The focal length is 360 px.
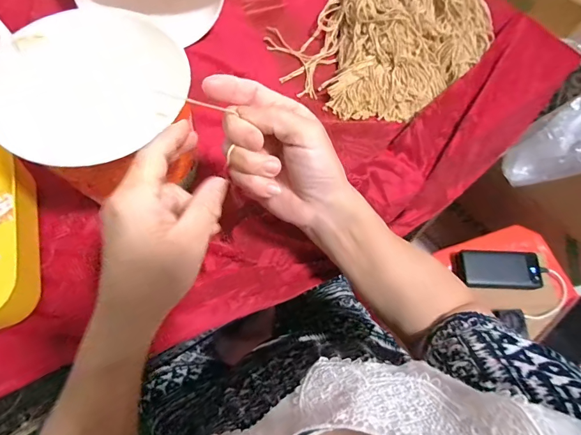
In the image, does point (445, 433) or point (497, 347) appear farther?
point (497, 347)

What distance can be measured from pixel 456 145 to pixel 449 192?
58 mm

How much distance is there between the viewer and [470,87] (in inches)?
18.04

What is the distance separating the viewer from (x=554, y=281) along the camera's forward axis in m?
0.739

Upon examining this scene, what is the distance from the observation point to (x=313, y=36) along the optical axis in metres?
0.508

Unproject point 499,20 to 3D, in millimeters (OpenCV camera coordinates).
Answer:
(300, -284, 524)

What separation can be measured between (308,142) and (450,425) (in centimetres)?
21.1

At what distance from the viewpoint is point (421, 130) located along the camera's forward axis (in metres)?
0.435

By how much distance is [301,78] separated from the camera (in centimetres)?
48.6

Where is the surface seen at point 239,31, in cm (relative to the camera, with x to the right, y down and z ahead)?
(-7.2, -26.0, 50.9)

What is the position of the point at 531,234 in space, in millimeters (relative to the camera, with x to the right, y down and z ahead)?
(510, 36, 773)

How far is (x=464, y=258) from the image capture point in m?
0.736

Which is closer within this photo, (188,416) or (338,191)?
(338,191)

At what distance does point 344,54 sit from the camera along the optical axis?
48.4 cm

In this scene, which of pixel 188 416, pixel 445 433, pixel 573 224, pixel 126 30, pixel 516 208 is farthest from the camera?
pixel 516 208

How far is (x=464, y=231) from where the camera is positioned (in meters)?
1.091

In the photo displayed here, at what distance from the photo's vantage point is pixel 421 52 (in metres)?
0.457

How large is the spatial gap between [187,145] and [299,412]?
0.235 m

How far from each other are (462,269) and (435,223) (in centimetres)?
45.6

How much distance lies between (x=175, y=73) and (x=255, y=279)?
20.3cm

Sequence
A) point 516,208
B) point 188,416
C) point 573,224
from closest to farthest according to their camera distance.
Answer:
1. point 188,416
2. point 573,224
3. point 516,208

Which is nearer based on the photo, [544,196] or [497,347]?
[497,347]

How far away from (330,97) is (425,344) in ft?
1.012
